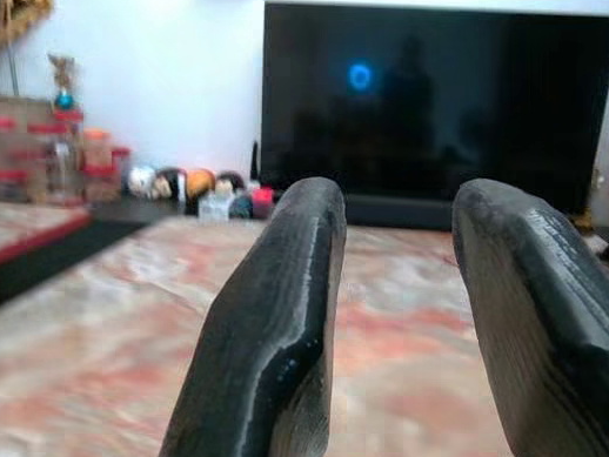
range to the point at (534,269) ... 6.3 centimetres
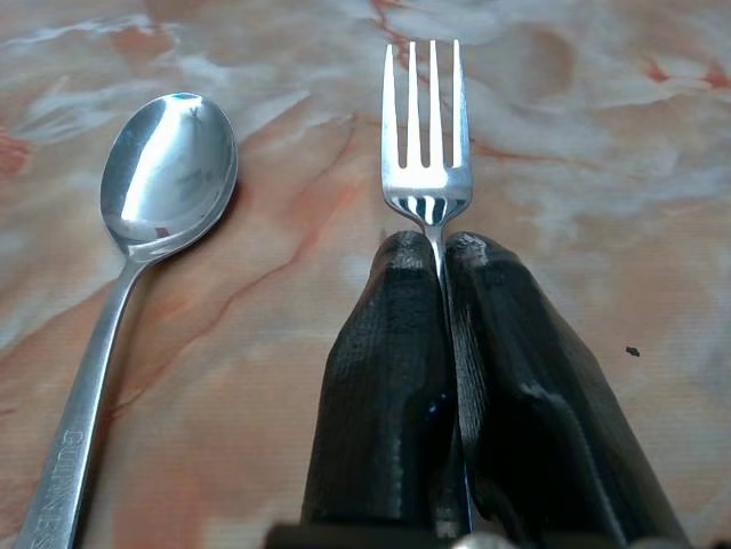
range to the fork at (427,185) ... 13.7 centimetres
